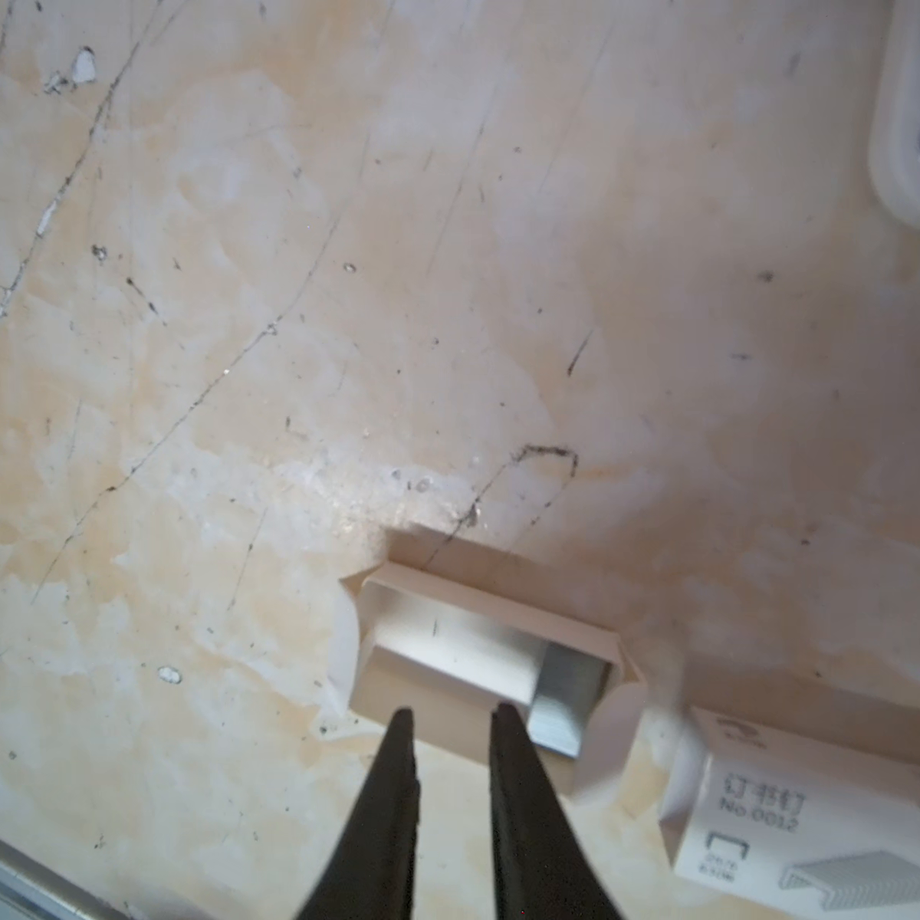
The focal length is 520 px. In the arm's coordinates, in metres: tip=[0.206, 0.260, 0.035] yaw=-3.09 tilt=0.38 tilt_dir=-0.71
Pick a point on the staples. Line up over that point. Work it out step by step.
Staples: pixel (567, 700)
Going straight down, the gripper lands at: (467, 677)
Gap right in the picture ~ 0.021 m
Gap up in the picture ~ -0.001 m
Picture right, in the arm's axes = (cos(yaw), sin(yaw)) = (cos(-3.09), sin(-3.09)) = (-0.999, -0.052)
Picture up, in the arm's axes = (-sin(yaw), cos(yaw)) = (0.052, -0.999)
Move = gap right * picture right + gap up * picture up = 0.021 * (-0.999, -0.052) + (-0.001) * (0.052, -0.999) = (-0.021, 0.000) m
New position = tip + move = (0.206, 0.260) + (-0.021, 0.000) = (0.185, 0.260) m
Length of the move = sqrt((-0.021)**2 + 0.000**2) = 0.021 m
Lined up before the move (within 0.02 m)? 0.021 >= 0.02, so no
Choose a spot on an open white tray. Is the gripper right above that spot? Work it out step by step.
Open white tray: pixel (466, 637)
Going straight down, the gripper lands at: (467, 677)
Gap right in the picture ~ -0.001 m
Gap up in the picture ~ 0.009 m
Picture right, in the arm's axes = (cos(yaw), sin(yaw)) = (cos(-3.09), sin(-3.09)) = (-0.999, -0.052)
Picture up, in the arm's axes = (-sin(yaw), cos(yaw)) = (0.052, -0.999)
Move = gap right * picture right + gap up * picture up = -0.001 * (-0.999, -0.052) + 0.009 * (0.052, -0.999) = (0.001, -0.009) m
New position = tip + move = (0.206, 0.260) + (0.001, -0.009) = (0.207, 0.251) m
Length of the move = sqrt(0.001**2 + (-0.009)**2) = 0.009 m
Lined up (within 0.02 m)? 0.009 < 0.02, so yes
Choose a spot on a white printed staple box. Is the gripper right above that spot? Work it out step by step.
White printed staple box: pixel (849, 819)
Going straight down, the gripper lands at: (467, 677)
Gap right in the picture ~ 0.070 m
Gap up in the picture ~ -0.010 m
Picture right, in the arm's axes = (cos(yaw), sin(yaw)) = (cos(-3.09), sin(-3.09)) = (-0.999, -0.052)
Picture up, in the arm's axes = (-sin(yaw), cos(yaw)) = (0.052, -0.999)
Move = gap right * picture right + gap up * picture up = 0.070 * (-0.999, -0.052) + (-0.010) * (0.052, -0.999) = (-0.070, 0.006) m
New position = tip + move = (0.206, 0.260) + (-0.070, 0.006) = (0.136, 0.266) m
Length of the move = sqrt((-0.070)**2 + 0.006**2) = 0.070 m
Lined up (within 0.02 m)? 0.070 >= 0.02, so no
